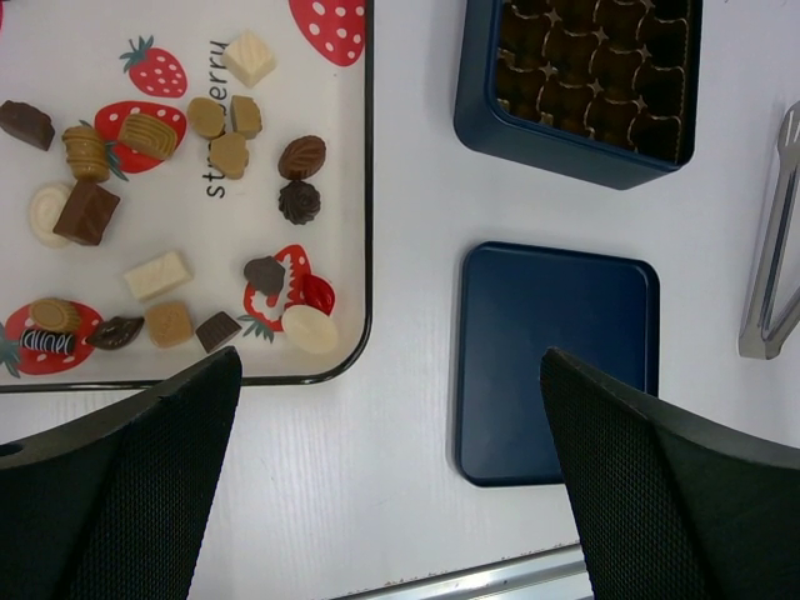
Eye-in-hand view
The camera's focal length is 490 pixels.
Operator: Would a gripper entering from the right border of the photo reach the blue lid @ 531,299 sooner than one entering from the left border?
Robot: yes
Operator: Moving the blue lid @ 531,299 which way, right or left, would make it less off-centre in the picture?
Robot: left
